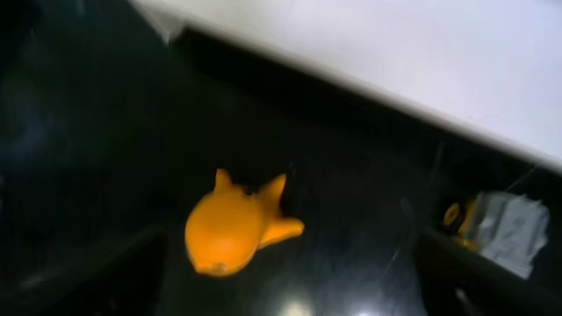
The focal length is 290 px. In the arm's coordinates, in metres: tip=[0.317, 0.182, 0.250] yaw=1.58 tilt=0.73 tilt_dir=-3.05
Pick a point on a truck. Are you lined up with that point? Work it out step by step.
Truck: at (504, 230)
Going straight down, the gripper lands at: (293, 244)
Gap right in the picture: about 0.188 m
Gap up in the picture: about 0.019 m
Picture right, in the arm's axes = (cos(yaw), sin(yaw)) = (cos(1.58), sin(1.58)) = (-0.009, 1.000)
Picture up, in the arm's axes = (-sin(yaw), cos(yaw)) = (-1.000, -0.009)
Move = gap right * picture right + gap up * picture up = 0.188 * (-0.009, 1.000) + 0.019 * (-1.000, -0.009) = (-0.021, 0.188) m
New position = tip + move = (0.317, 0.182) + (-0.021, 0.188) = (0.296, 0.370) m
Length of the move = sqrt((-0.021)^2 + 0.188^2) = 0.189 m
Lined up (within 0.02 m)? 0.189 >= 0.02, so no
